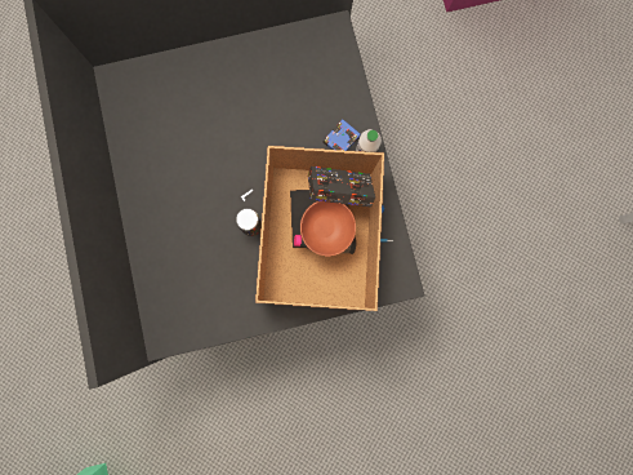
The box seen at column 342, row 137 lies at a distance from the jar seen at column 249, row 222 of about 0.39m.
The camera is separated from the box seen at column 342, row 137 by 1.61m.
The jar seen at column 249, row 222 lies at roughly 1.46m from the camera.
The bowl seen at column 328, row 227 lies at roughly 1.48m from the camera.
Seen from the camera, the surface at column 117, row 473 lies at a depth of 2.25m.
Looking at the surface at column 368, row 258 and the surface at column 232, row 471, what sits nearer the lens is the surface at column 368, row 258.
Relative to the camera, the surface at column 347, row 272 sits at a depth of 1.58m.
